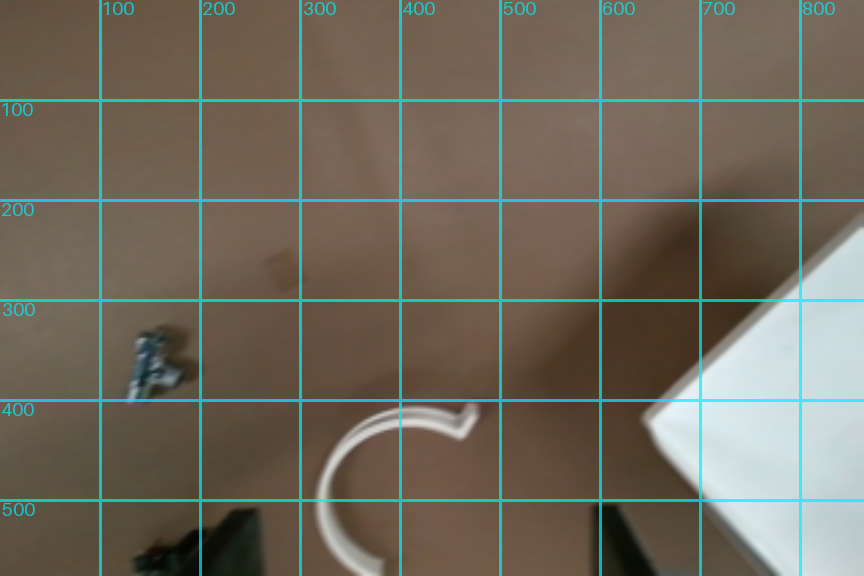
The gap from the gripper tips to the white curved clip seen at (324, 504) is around 13.4 in.
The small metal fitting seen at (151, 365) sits 14.1 in from the gripper's fingertips.
